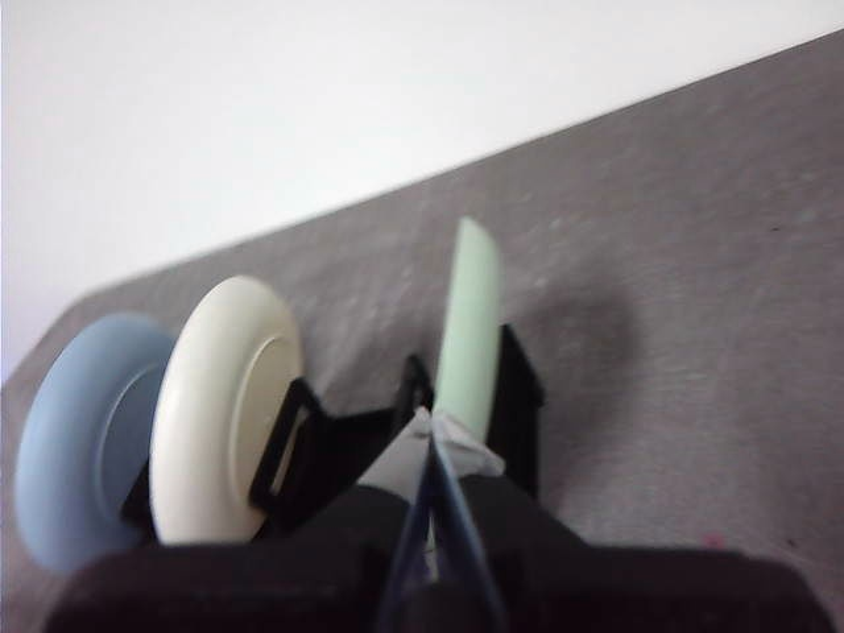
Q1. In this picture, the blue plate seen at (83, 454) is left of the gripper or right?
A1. left

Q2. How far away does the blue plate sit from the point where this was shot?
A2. 39.4 cm

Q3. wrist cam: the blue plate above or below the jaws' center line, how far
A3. 15.6 cm down

